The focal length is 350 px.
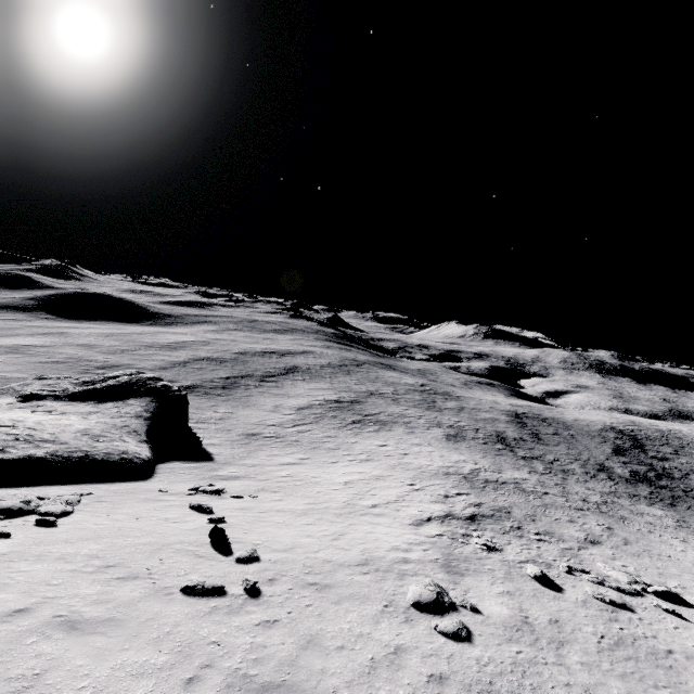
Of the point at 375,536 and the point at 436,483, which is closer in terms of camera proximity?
the point at 375,536

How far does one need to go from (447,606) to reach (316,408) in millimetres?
40057

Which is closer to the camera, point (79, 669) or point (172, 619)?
point (79, 669)

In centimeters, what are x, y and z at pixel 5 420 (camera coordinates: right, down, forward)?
(-2236, 480, 2275)

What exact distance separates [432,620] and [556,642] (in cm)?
373

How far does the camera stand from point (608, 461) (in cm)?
4556

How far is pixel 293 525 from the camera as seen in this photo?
15.9 meters

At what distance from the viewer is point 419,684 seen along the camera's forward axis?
24.9 ft

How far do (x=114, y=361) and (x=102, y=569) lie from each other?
205 feet

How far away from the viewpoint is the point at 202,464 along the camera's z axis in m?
26.3

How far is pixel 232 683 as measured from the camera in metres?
6.68

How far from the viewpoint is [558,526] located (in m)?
22.2

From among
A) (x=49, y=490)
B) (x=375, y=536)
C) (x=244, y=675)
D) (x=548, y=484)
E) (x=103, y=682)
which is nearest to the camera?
(x=103, y=682)

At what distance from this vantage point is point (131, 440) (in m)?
25.3

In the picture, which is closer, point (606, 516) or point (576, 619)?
point (576, 619)

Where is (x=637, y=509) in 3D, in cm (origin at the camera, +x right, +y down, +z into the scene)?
(2631, 1470, 3147)

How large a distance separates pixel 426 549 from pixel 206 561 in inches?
368

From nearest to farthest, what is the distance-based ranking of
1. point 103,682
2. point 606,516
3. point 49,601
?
point 103,682
point 49,601
point 606,516

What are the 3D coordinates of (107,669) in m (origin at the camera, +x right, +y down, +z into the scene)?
(-4.45, 6.01, 6.46)

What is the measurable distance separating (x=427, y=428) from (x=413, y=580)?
34.5m

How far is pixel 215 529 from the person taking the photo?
12.8m

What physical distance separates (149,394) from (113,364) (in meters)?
31.8

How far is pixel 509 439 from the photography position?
154ft
